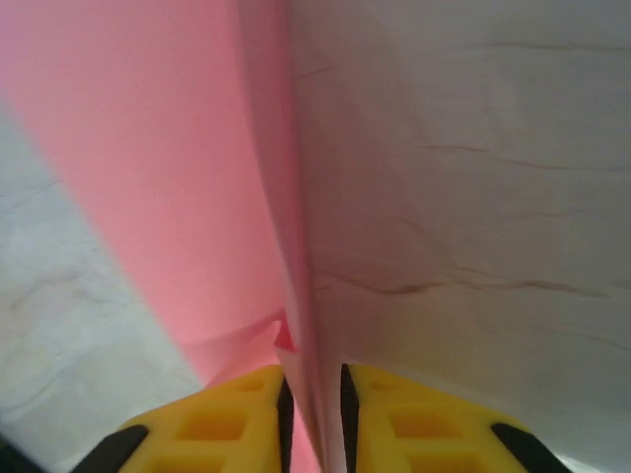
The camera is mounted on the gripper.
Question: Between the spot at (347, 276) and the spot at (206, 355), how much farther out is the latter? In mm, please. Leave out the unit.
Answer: 44

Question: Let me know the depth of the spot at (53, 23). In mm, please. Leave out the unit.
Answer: 112

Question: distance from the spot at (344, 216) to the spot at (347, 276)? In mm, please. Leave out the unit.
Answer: 15

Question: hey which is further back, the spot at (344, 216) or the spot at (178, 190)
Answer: spot at (178, 190)

